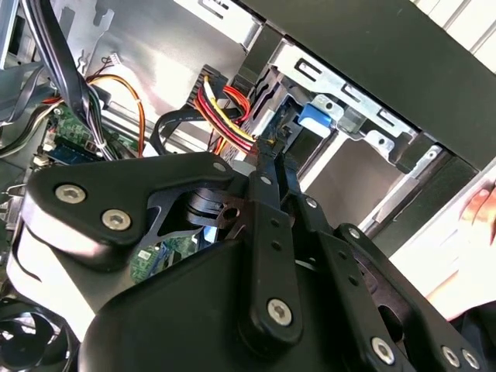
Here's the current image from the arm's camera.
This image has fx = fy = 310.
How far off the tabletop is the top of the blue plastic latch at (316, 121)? It reaches 164 mm.
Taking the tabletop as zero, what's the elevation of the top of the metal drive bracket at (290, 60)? It reaches 171 mm.
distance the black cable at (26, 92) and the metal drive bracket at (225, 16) I get 167 mm.
